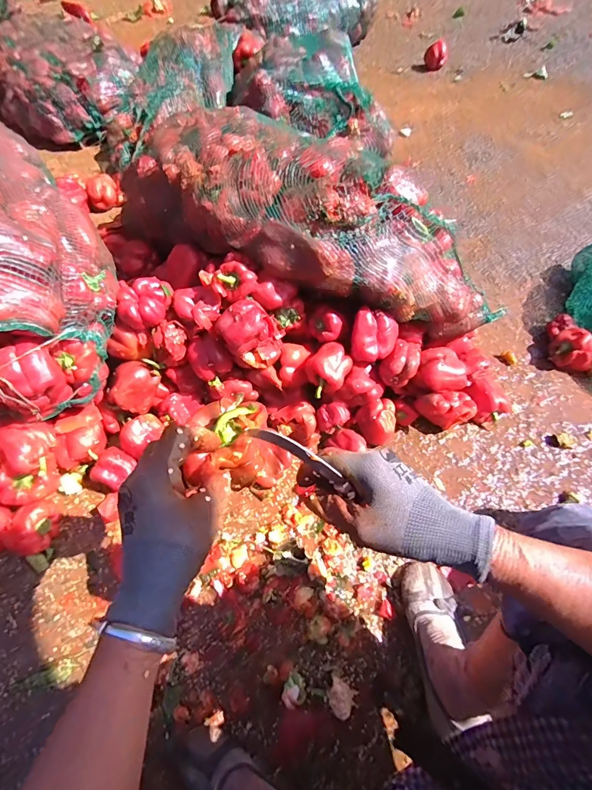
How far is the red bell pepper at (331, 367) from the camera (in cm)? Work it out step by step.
Opposite edges: (308, 380), (343, 347)
True span ≈ 9.5 cm
Span in pixels = √((343 − 308)² + (380 − 347)²) = 48 px
Focal length ≈ 390 px
Depth = focal length × true span / span in pixels = 390 × 9.5 / 48 = 77.2 cm
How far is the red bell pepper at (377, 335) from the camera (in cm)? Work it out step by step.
Opposite edges: (368, 308), (368, 363)
True span ≈ 10.8 cm
Span in pixels = 363 − 308 = 55 px
Depth = focal length × true span / span in pixels = 390 × 10.8 / 55 = 76.6 cm
